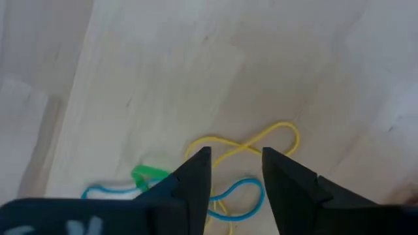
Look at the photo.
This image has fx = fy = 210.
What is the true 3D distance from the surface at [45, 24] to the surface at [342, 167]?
21.7 centimetres.
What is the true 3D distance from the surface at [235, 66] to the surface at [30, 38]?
13.0 centimetres.
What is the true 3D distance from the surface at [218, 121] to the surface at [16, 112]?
14.3 centimetres.
